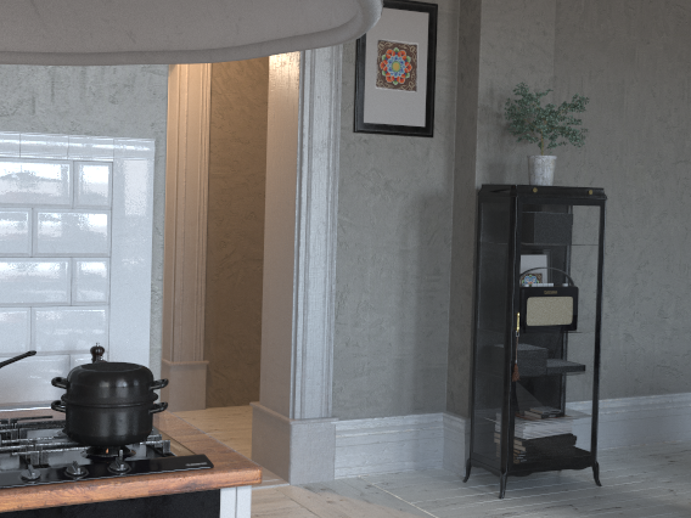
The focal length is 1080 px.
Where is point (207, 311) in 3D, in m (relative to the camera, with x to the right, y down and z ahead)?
(-0.88, 0.34, 6.89)

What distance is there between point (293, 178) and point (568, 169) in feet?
5.38

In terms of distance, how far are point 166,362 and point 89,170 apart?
426cm

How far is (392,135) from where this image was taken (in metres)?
5.35

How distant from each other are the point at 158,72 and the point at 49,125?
1.03ft

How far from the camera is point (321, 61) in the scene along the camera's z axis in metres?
5.13

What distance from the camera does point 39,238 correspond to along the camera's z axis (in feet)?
8.56

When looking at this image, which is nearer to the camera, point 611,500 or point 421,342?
point 611,500

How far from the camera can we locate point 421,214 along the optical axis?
5.47 m

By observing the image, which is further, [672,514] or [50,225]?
[672,514]

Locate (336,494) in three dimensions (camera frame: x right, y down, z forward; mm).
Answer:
(-42, 1092, 5039)

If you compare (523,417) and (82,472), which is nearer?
(82,472)

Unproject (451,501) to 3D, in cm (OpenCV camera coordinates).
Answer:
(49, 111, 497)

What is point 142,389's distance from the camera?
2118mm

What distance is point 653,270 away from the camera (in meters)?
6.22

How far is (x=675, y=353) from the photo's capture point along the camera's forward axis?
6.34 meters

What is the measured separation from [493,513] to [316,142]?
189cm

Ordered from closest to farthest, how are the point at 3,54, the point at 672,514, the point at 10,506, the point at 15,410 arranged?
the point at 3,54 → the point at 10,506 → the point at 15,410 → the point at 672,514

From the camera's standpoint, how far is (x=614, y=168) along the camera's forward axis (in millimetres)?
6033

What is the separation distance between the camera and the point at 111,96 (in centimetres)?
271

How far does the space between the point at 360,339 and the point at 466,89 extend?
4.51 feet

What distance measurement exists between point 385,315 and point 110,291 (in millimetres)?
2816

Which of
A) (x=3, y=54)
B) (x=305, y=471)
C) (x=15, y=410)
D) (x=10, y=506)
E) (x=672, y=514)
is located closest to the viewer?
(x=3, y=54)
